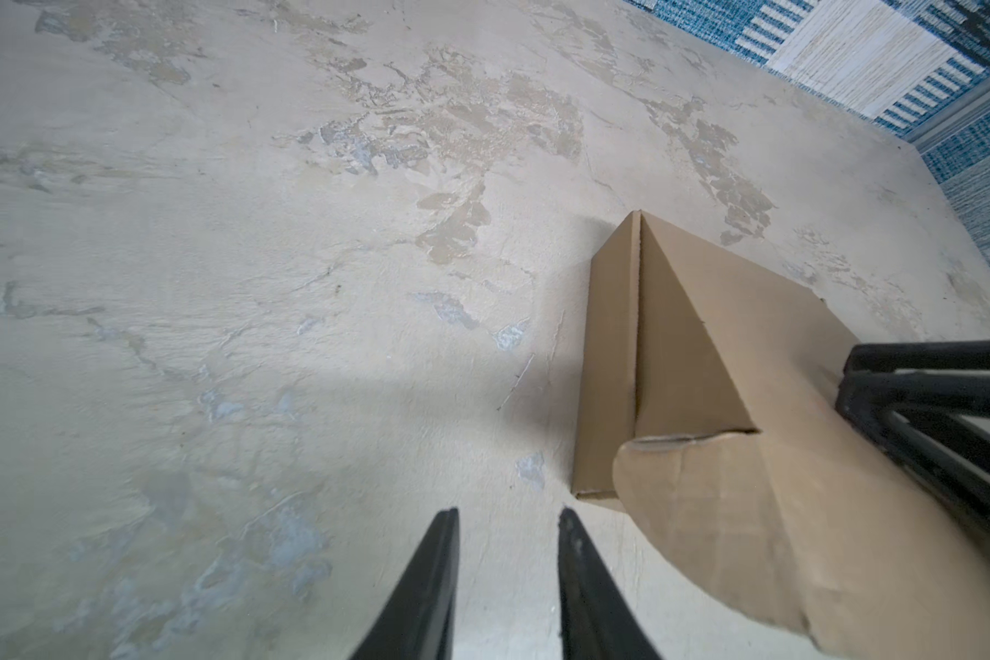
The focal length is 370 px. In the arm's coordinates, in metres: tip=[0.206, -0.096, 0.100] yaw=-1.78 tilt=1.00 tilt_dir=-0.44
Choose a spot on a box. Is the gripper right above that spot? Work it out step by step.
Box: pixel (686, 353)
Going straight down, the gripper lands at: (435, 532)
Offset right in the picture ≈ 0.084 m
Offset up in the picture ≈ 0.061 m
Picture right, in the arm's axes = (cos(yaw), sin(yaw)) = (cos(-1.78), sin(-1.78)) = (-0.208, -0.978)
Picture up, in the arm's axes = (-sin(yaw), cos(yaw)) = (0.978, -0.208)
Move = offset right × picture right + offset up × picture up = 0.084 × (-0.208, -0.978) + 0.061 × (0.978, -0.208) = (0.042, -0.095) m
Goal = tip + move = (0.206, -0.096) + (0.042, -0.095) = (0.248, -0.191) m
Distance to move = √(0.042² + (-0.095)²) = 0.104 m
Lined up (within 0.02 m)? 0.104 ≥ 0.02, so no
